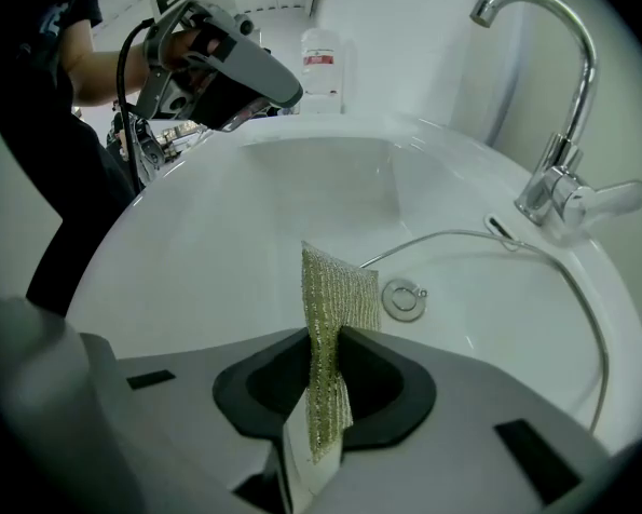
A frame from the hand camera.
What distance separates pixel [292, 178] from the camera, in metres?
0.306 m

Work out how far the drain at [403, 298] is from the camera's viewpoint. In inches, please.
8.4 in

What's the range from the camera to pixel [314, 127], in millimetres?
319 mm

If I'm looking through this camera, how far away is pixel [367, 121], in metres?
0.375 m

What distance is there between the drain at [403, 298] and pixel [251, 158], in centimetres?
36.3 cm

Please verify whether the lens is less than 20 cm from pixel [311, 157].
no

